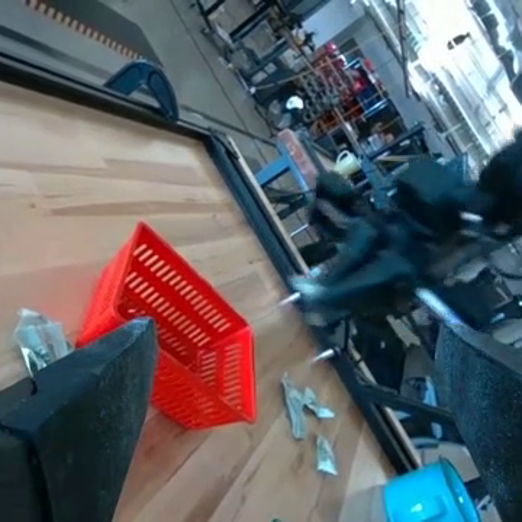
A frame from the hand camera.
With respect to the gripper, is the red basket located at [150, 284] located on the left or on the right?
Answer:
Left.
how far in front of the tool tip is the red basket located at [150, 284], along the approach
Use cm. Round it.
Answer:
About 28 cm.
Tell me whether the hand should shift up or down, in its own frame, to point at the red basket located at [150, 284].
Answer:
Down.
